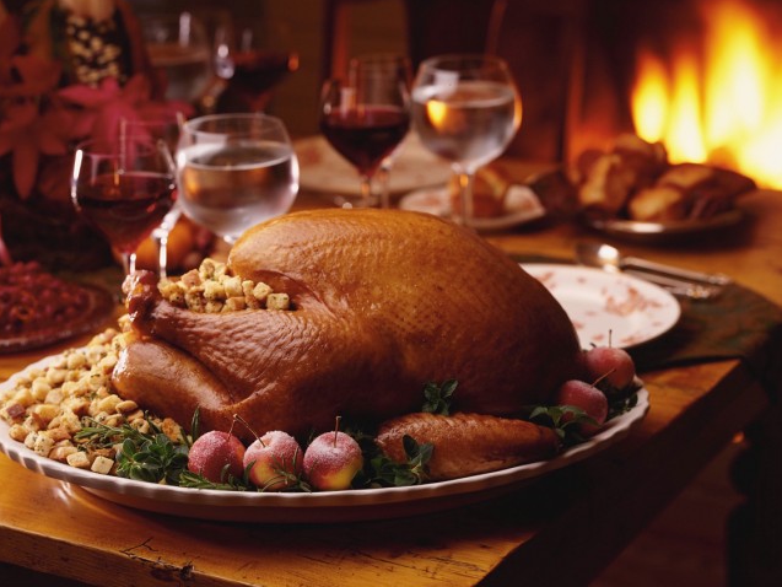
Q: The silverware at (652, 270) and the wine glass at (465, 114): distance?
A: That's roughly 0.26 m.
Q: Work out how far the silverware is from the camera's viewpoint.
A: Around 2.13 m.
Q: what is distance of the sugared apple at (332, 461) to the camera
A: Around 1.50 m.
